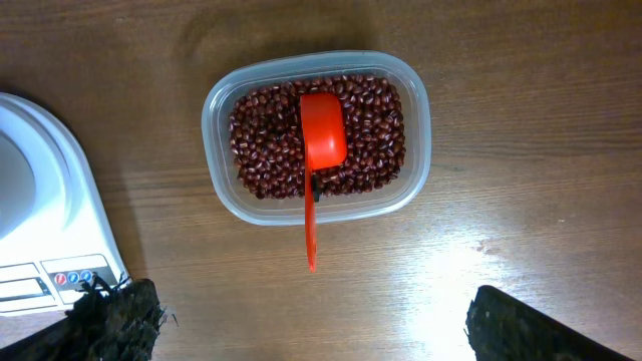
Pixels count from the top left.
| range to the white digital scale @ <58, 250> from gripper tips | 34 centimeters |
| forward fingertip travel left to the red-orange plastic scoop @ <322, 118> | 16 centimeters |
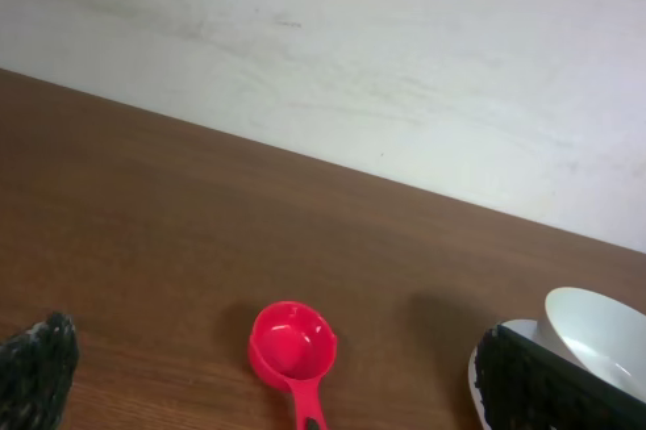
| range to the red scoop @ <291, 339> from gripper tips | 23 centimeters |
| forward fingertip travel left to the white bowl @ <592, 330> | 18 centimeters |
